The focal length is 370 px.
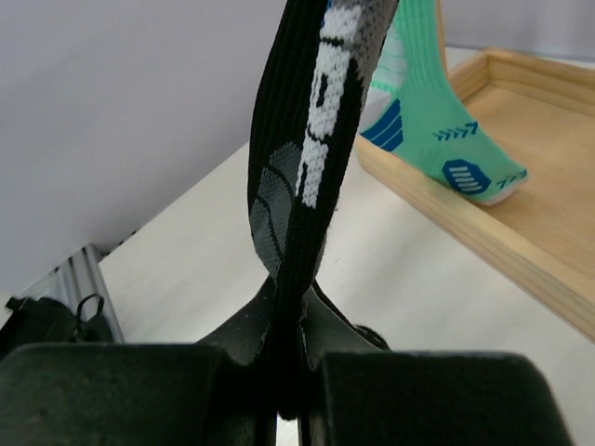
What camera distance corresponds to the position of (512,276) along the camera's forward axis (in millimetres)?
330

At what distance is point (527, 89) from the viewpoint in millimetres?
469

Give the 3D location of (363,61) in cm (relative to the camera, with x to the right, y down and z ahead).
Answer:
(1.2, -3.0, 6.6)

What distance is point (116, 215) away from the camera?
69.2 cm

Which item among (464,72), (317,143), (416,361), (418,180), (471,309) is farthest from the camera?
(464,72)

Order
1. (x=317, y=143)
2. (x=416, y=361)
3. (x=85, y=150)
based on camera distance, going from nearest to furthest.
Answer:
(x=416, y=361), (x=317, y=143), (x=85, y=150)

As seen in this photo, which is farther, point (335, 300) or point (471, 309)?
point (335, 300)

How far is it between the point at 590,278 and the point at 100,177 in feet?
2.31

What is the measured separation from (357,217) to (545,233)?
200 mm

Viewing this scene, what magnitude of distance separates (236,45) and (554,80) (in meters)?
0.52

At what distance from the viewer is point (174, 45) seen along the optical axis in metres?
0.62

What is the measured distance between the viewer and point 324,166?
7.4 cm

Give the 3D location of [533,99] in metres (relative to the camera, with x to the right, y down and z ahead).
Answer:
(0.305, -0.163, 0.466)

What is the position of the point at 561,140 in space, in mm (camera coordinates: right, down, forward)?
(301, -97, 410)

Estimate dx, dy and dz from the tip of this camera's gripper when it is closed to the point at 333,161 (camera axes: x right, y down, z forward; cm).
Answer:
(1.1, -3.3, -7.5)

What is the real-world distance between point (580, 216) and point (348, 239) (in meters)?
0.23

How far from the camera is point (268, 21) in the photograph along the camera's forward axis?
27.15 inches

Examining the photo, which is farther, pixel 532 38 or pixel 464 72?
pixel 532 38

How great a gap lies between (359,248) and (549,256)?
0.633 feet

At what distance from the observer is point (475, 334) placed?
1.051ft

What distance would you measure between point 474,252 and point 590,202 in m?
0.12

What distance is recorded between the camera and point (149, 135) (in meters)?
0.66

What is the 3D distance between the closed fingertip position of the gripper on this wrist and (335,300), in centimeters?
26.1

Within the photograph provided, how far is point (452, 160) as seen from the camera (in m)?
0.34

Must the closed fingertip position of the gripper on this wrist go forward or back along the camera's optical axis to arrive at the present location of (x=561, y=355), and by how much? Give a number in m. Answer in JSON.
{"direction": "forward", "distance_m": 0.137}

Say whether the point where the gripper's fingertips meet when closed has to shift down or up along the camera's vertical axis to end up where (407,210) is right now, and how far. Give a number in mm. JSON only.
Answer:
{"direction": "up", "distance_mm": 39}

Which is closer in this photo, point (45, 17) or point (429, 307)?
point (429, 307)
